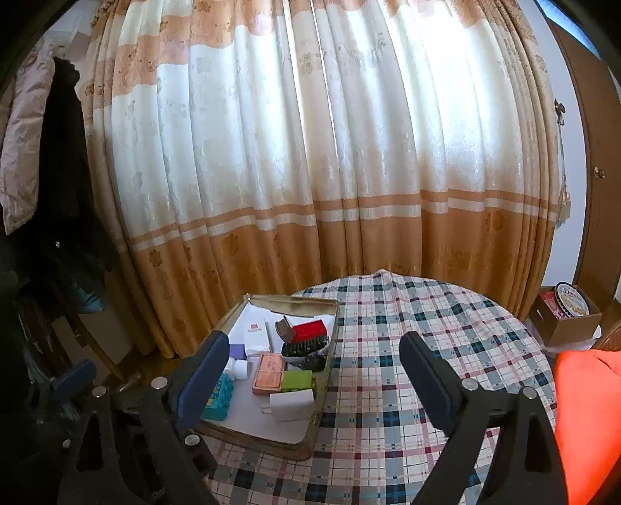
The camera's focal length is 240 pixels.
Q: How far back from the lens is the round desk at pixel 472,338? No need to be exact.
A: About 33 cm from the camera.
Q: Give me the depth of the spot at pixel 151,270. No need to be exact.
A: The depth is 88 cm.
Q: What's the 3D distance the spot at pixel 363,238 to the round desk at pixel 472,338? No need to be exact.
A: ~44 cm
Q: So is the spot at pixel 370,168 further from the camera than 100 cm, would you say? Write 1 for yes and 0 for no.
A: 0
